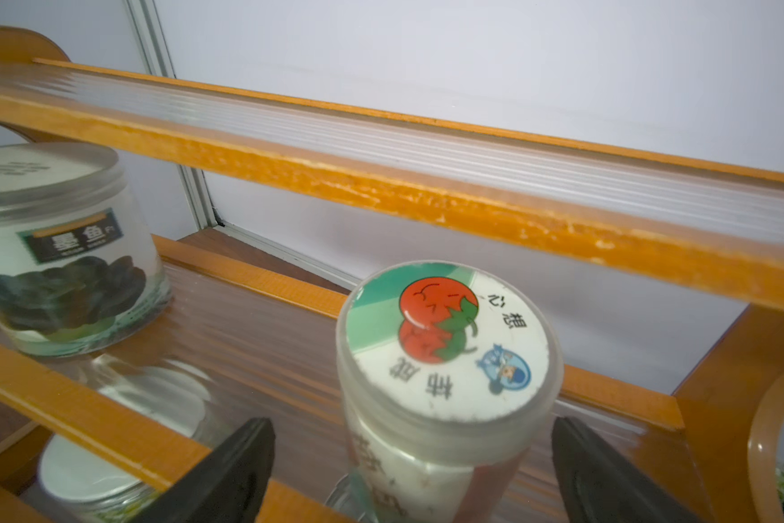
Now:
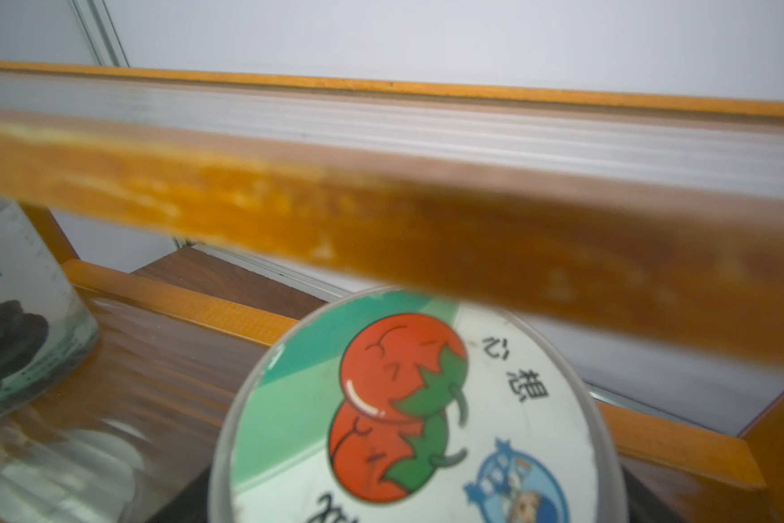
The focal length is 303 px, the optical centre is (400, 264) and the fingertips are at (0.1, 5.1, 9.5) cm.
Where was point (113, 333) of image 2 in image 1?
[179, 293]
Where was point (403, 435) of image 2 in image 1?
[440, 338]
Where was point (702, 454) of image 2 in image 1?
[642, 404]
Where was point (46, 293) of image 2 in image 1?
[145, 254]
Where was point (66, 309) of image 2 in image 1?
[155, 268]
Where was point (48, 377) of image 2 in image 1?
[143, 318]
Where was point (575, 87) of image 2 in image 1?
[557, 135]
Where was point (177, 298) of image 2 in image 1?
[232, 268]
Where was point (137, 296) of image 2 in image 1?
[199, 264]
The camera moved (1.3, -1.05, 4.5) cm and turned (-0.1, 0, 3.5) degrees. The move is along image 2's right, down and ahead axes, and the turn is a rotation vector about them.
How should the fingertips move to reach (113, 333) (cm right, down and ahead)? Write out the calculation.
In image 1: (179, 293)
Lens distortion: small
Corrected for the turn = (179, 293) rotated by (0.1, 0, -3.5) degrees = (181, 306)
Shift in x = 181 - 113 = 68 px
Pixels from centre = 181 - 400 = -219 px
Depth = (focal length · move right - pixels from centre · move ahead) / shift = (303 · 1.3 - (-219) · 4.5) / 68 = (393.9 - (-985.5)) / 68 = 1379.4 / 68 = 20.3 cm
Right of the camera ≈ -19.4 cm
Down from the camera ≈ 4.4 cm
Offset = (right, down, depth) - fingertips = (-19.4, 4.4, 20.3) - (0.1, 5.1, 9.5) = (-19.5, -0.7, 10.8) cm
Between the fingers? no
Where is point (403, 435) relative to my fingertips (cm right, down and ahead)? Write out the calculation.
In image 1: (440, 338)
Lens distortion: small
Corrected for the turn = (440, 338) rotated by (0.1, 0, -3.5) degrees = (444, 335)
Shift in y = 335 - 435 = -100 px
Pixels from centre = 335 - 264 = 71 px
Depth = (focal length · move down - pixels from centre · move ahead) / shift = (303 · (-1.05) - 71 · 4.5) / (-100) = (-318.15 - 319.5) / (-100) = -637.65 / (-100) = 6.4 cm
Right of the camera ≈ 0.0 cm
Down from the camera ≈ 3.4 cm
Offset = (right, down, depth) - fingertips = (0.0, 3.4, 6.4) - (0.1, 5.1, 9.5) = (-0.1, -1.7, -3.1) cm
Between the fingers? no
